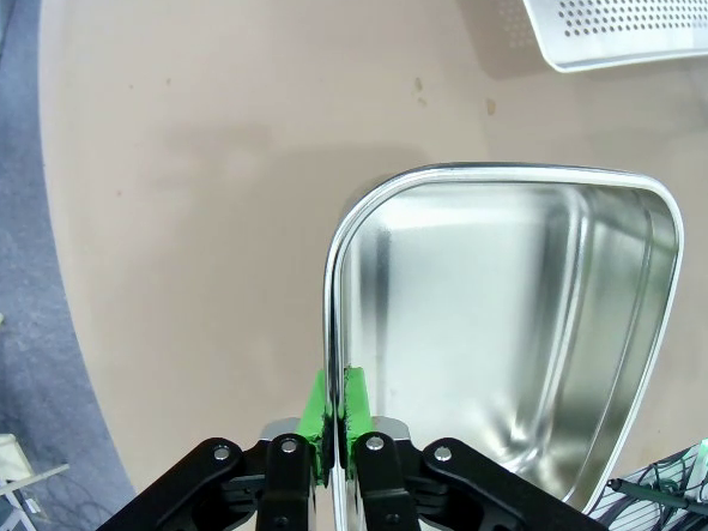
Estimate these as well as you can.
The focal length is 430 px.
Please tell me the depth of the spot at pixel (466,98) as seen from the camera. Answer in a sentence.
The depth is 0.308 metres.
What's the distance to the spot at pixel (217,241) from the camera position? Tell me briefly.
Approximately 0.323 metres.
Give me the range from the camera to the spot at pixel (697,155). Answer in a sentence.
The depth is 0.324 metres.
